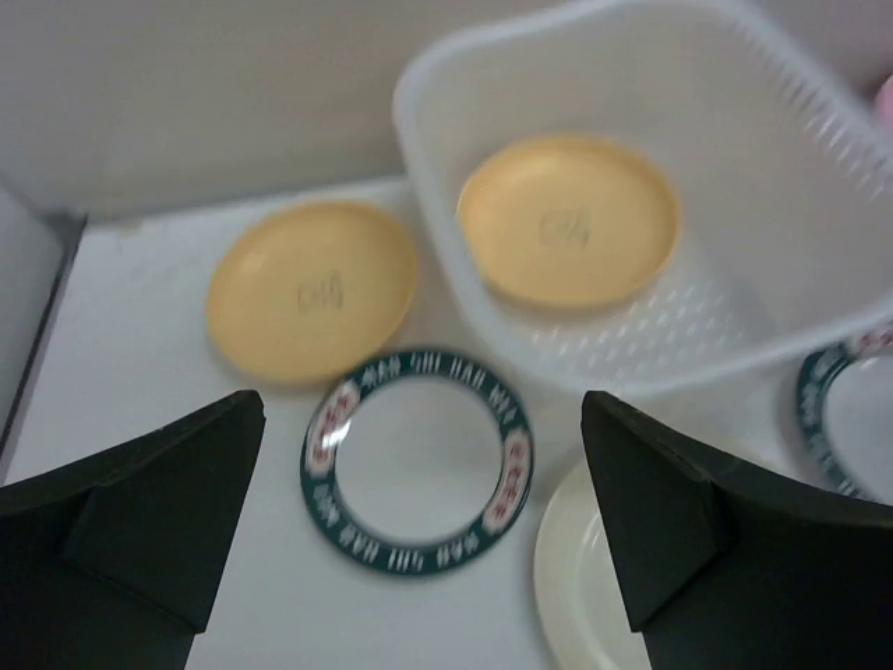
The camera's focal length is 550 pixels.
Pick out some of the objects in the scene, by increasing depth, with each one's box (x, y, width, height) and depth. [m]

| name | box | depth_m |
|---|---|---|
| cream plate | [534, 462, 116, 208] | 0.353 |
| white plate green rim | [300, 349, 234, 229] | 0.401 |
| white plate green rim | [795, 324, 98, 177] | 0.414 |
| white plastic basket | [395, 0, 498, 396] | 0.421 |
| yellow plate | [205, 202, 212, 182] | 0.516 |
| yellow plate | [458, 135, 223, 173] | 0.521 |

